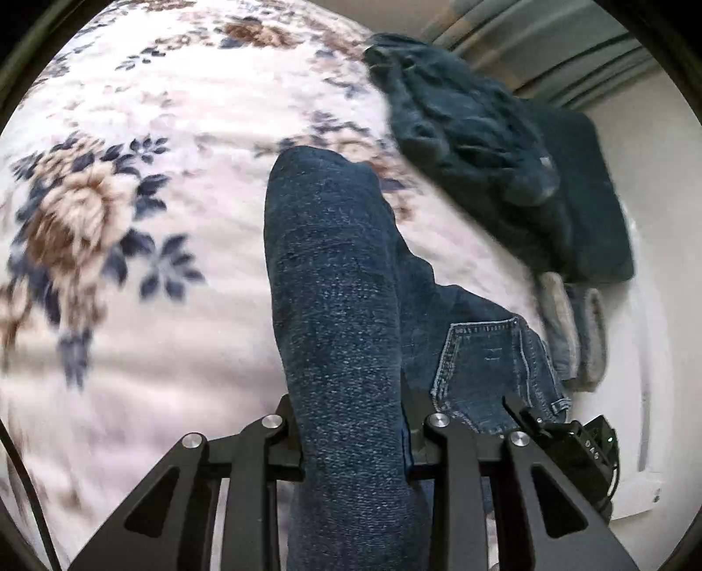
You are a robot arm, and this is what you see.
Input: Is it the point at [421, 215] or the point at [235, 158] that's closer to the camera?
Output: The point at [235, 158]
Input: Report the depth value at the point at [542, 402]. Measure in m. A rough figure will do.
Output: 0.20 metres
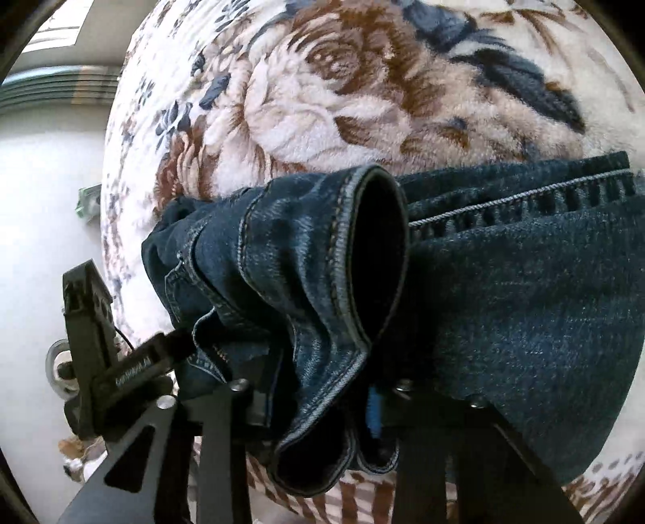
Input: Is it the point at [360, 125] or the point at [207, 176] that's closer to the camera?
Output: The point at [360, 125]
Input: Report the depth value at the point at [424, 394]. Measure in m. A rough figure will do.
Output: 0.07 metres
